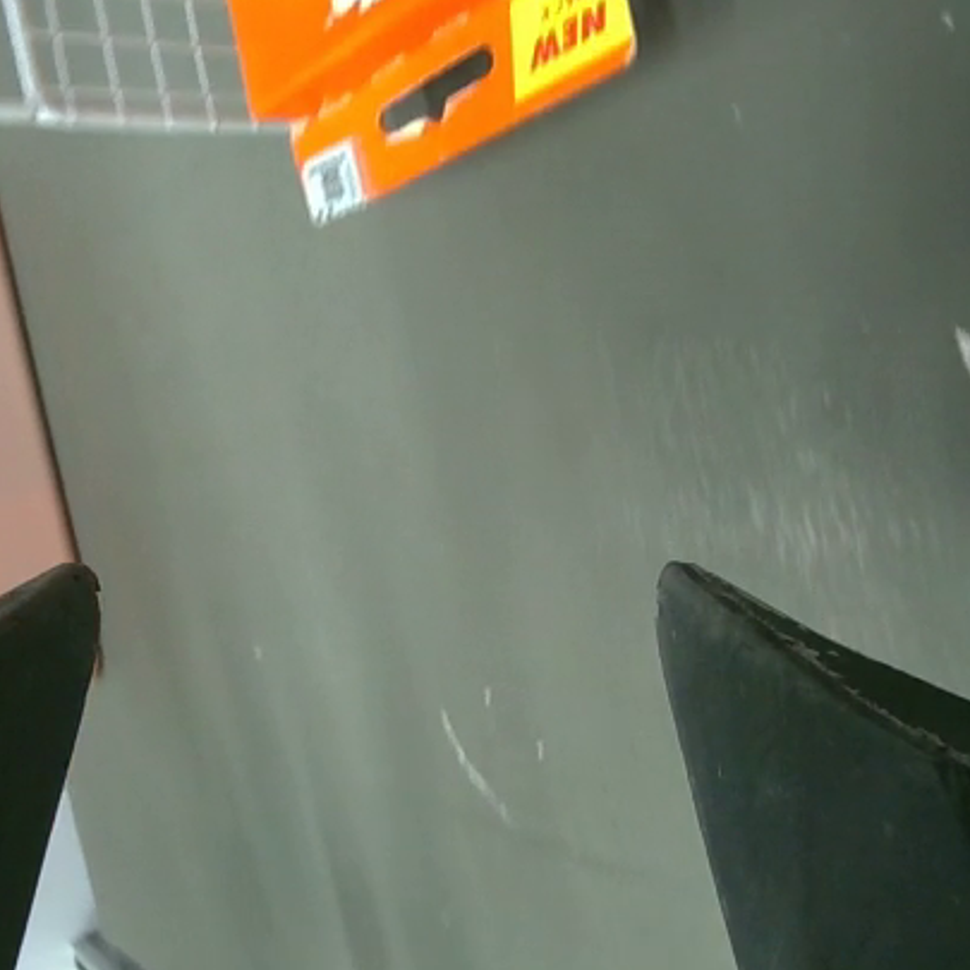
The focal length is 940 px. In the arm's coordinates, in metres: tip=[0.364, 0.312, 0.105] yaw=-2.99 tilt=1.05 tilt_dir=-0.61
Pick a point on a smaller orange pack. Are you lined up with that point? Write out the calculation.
Smaller orange pack: pixel (417, 10)
Spot straight below the gripper: (684, 497)
Offset right in the image ≈ -0.038 m
Offset up in the image ≈ 0.096 m
Image right, in the arm's axes = (cos(yaw), sin(yaw)) = (cos(-2.99), sin(-2.99)) = (-0.989, -0.151)
Image up, in the arm's axes = (-sin(yaw), cos(yaw)) = (0.151, -0.989)
Move = offset right × image right + offset up × image up = -0.038 × (-0.989, -0.151) + 0.096 × (0.151, -0.989) = (0.052, -0.089) m
Target = tip + move = (0.364, 0.312) + (0.052, -0.089) = (0.416, 0.223) m
Length of the move = √(0.052² + (-0.089)²) = 0.103 m
Lined up (within 0.02 m)? 0.103 ≥ 0.02, so no
